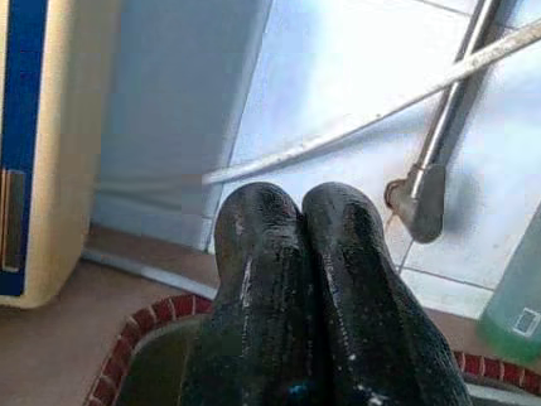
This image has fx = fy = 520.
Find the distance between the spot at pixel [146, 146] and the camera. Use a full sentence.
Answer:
The camera sees the spot at pixel [146, 146] at a depth of 451 millimeters.
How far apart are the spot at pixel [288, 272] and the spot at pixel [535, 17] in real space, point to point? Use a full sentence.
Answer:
As the crow flies, the spot at pixel [288, 272] to the spot at pixel [535, 17] is 437 millimeters.
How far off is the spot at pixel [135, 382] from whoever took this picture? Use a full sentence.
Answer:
Relative to the camera, the spot at pixel [135, 382] sits at a depth of 367 millimeters.
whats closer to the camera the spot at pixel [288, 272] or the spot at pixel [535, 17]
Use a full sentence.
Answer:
Comparing how far the spot at pixel [288, 272] and the spot at pixel [535, 17] are from the camera, the nearer is the spot at pixel [288, 272].
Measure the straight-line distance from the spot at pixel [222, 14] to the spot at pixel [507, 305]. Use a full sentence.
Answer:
In the real scene, the spot at pixel [222, 14] and the spot at pixel [507, 305] are separated by 363 millimeters, point to point.
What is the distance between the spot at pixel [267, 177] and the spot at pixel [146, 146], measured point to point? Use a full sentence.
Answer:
The 3D distance between the spot at pixel [267, 177] and the spot at pixel [146, 146] comes to 112 millimeters.
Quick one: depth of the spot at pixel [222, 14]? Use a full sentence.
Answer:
The camera sees the spot at pixel [222, 14] at a depth of 412 millimeters.
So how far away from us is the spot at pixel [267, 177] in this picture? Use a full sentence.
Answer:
In camera coordinates, the spot at pixel [267, 177] has a depth of 465 millimeters.
